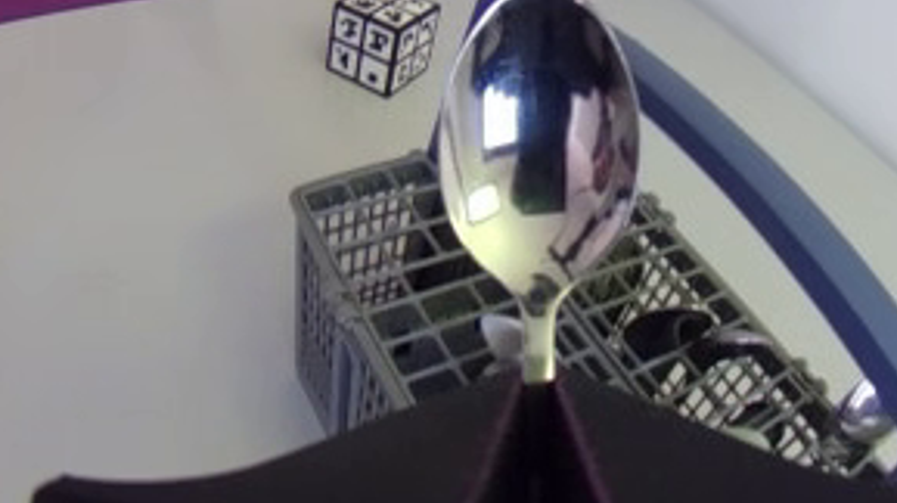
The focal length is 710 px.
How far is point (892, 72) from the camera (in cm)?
67.5
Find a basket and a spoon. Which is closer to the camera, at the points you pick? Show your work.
Basket: at (398, 293), depth ≈ 24.5 cm
Spoon: at (569, 159), depth ≈ 9.9 cm
Depths: 9.9 < 24.5
Answer: spoon
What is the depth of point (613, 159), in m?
0.099
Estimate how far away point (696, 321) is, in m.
0.247
